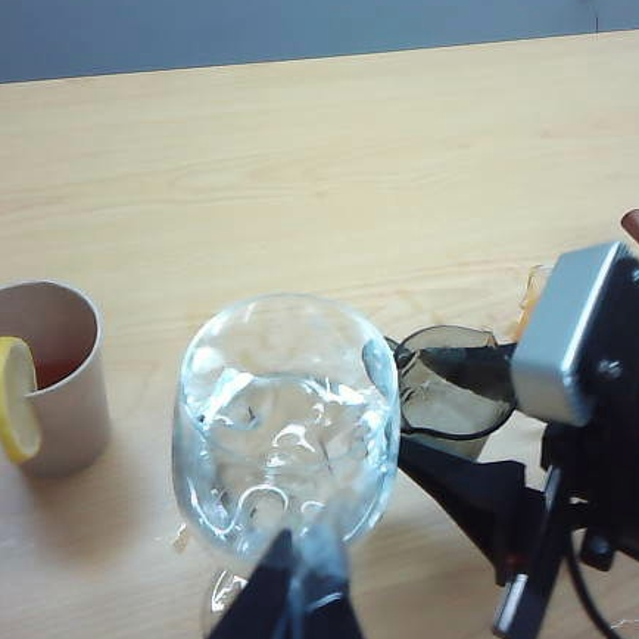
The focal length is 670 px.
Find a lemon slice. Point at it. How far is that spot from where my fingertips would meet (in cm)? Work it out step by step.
Where the fingertips would meet: at (299, 558), depth ≈ 9.5 cm
Lemon slice: at (9, 365), depth ≈ 29.3 cm
Ahead = object depth − fingertip depth = 29.3 − 9.5 = 19.8 cm
Right of the fingertips ≈ -14.6 cm
Down from the fingertips ≈ -0.5 cm
Total distance = √(ahead² + right² + down²) = √(19.8² + (-14.6)² + (-0.5)²) = 24.6 cm
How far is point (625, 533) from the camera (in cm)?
26.7
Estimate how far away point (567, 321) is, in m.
0.230
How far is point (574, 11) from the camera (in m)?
2.220
